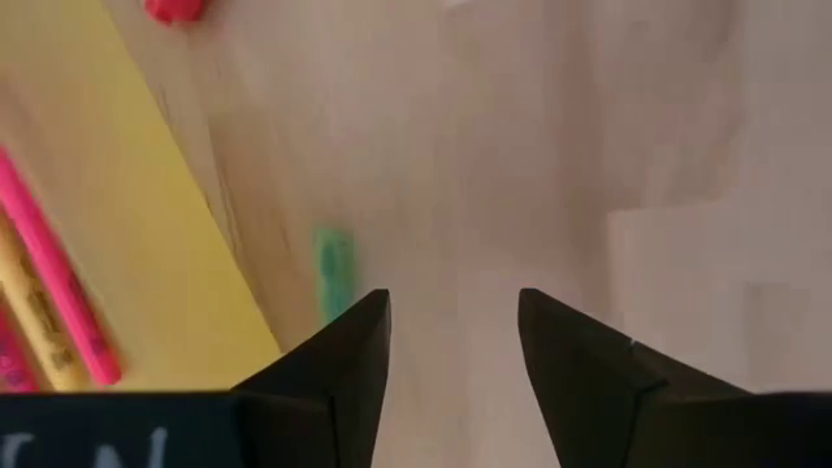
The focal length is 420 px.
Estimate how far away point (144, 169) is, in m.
0.16
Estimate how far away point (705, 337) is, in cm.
16.0
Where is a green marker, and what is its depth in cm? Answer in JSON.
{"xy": [334, 269], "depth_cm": 16.5}
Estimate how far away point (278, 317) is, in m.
0.17
